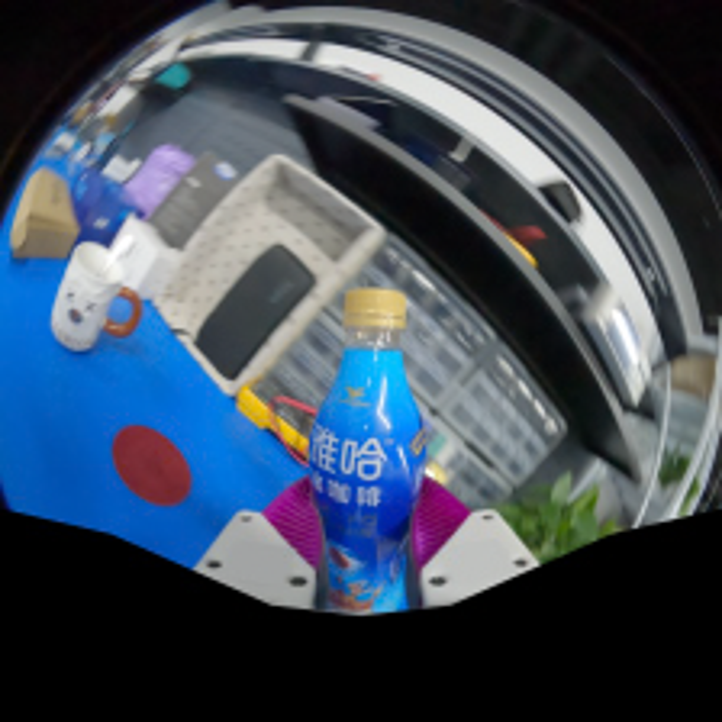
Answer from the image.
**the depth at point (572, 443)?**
65.5 centimeters

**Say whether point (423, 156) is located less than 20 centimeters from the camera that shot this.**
nope

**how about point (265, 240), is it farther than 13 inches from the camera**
yep

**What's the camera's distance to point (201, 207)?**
42.2 centimeters

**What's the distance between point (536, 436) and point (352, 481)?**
56.2 centimeters

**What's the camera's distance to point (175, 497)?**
18.6 centimeters

